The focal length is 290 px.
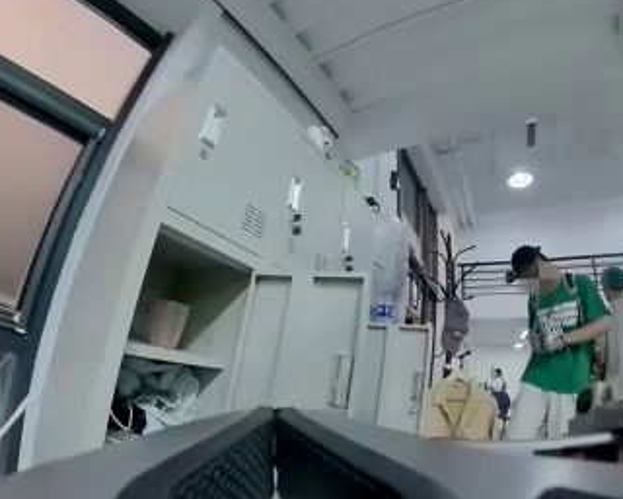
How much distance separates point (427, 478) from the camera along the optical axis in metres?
0.058

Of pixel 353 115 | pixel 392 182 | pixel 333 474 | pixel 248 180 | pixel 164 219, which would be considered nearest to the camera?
pixel 333 474

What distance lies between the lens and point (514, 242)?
5.757 metres

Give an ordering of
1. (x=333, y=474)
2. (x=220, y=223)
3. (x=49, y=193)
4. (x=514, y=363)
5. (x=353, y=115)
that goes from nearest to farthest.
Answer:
(x=333, y=474) < (x=220, y=223) < (x=49, y=193) < (x=353, y=115) < (x=514, y=363)

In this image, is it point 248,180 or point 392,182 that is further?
point 392,182

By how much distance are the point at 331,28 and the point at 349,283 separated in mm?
1637

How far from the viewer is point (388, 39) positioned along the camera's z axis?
5.020 feet

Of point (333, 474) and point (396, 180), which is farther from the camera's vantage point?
point (396, 180)

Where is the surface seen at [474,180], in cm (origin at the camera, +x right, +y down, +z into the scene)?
(331.7, -141.3, 571.2)

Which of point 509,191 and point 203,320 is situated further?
point 509,191

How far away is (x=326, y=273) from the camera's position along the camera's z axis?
1.889 ft

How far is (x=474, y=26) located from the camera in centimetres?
133.8

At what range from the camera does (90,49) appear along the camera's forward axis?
3.148 feet

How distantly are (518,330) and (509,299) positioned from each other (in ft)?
2.143

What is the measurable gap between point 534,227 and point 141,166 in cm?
718.7

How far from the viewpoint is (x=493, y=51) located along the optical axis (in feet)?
4.705

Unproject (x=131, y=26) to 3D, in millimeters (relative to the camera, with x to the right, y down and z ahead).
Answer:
(-845, -1137, 1105)

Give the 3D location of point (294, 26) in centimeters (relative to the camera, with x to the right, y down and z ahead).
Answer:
(-5.8, -129.8, 150.2)

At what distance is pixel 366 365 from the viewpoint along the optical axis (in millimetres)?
1003

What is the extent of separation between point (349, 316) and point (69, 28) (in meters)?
1.613

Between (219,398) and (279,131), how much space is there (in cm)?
67.9

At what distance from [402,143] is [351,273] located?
5.585 feet

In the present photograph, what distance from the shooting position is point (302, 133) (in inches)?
33.69
